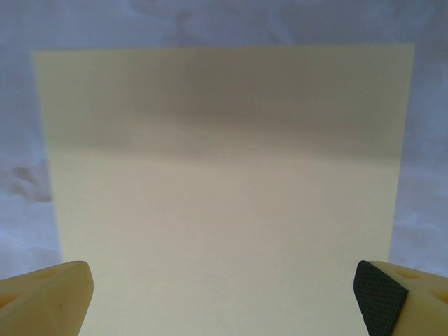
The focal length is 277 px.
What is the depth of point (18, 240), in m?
0.16
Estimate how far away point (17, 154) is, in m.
0.15
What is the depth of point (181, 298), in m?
0.17
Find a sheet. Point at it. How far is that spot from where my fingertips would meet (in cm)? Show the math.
Where the fingertips would meet: pixel (225, 274), depth ~ 9.3 cm
Sheet: pixel (224, 176), depth ~ 14.8 cm
Ahead = object depth - fingertip depth = 14.8 - 9.3 = 5.5 cm
Right of the fingertips ~ -0.1 cm
Down from the fingertips ~ -3.3 cm
Distance = sqrt(ahead**2 + right**2 + down**2) = sqrt(5.5**2 + (-0.1)**2 + (-3.3)**2) = 6.4 cm
